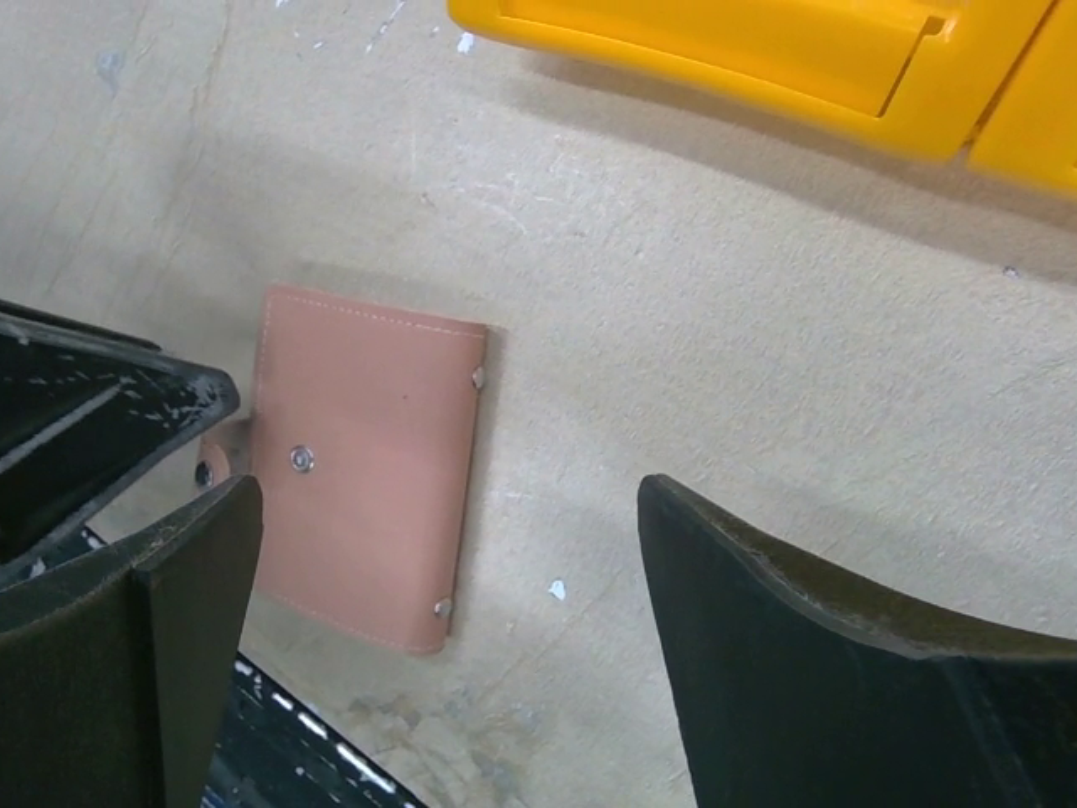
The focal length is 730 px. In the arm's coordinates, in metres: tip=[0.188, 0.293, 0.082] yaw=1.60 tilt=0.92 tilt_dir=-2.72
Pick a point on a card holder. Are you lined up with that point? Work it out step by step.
Card holder: at (366, 369)
Going straight down, the gripper lands at: (562, 452)
Gap right in the picture: about -0.055 m
Gap up in the picture: about 0.024 m
Picture right, in the arm's axes = (cos(yaw), sin(yaw)) = (cos(1.60), sin(1.60)) = (-0.029, 1.000)
Picture up, in the arm's axes = (-sin(yaw), cos(yaw)) = (-1.000, -0.029)
Move = gap right * picture right + gap up * picture up = -0.055 * (-0.029, 1.000) + 0.024 * (-1.000, -0.029) = (-0.022, -0.056) m
New position = tip + move = (0.188, 0.293) + (-0.022, -0.056) = (0.166, 0.237) m
Distance to move = sqrt((-0.022)^2 + (-0.056)^2) = 0.060 m
Lined up (within 0.02 m)? 0.060 >= 0.02, so no
